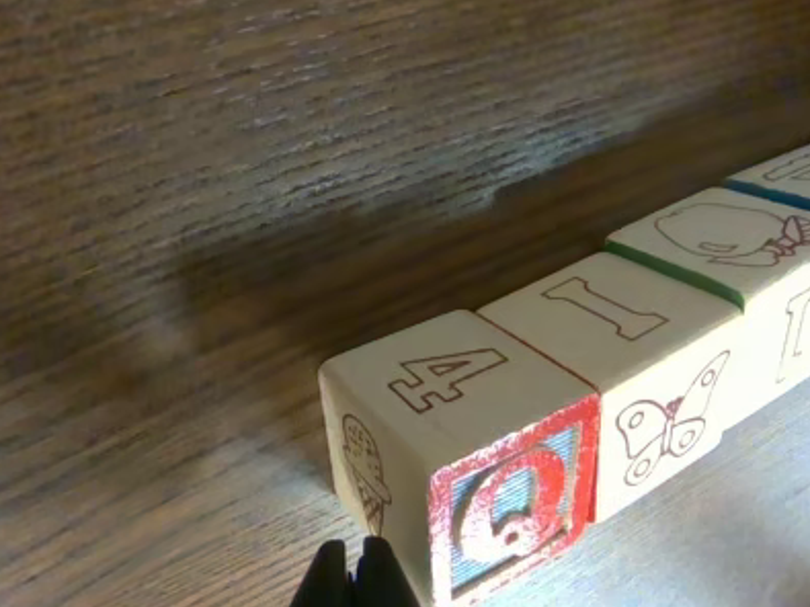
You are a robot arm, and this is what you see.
Does the beige block located at (757, 251) appear on the left or right relative to the tool tip? right
By how much should the gripper move forward to bring its tips level with the beige block located at (757, 251)? approximately 0.035 m
Is the butterfly block located at (626, 325) on the left or right of the gripper as seen in the photo? right
To have my jaws aim straight at the beige block located at (757, 251), which way in my camera view: up or down? up
Relative to the claw's center line in the wrist camera, how far up or down is the butterfly block located at (626, 325)? 0.029 m up
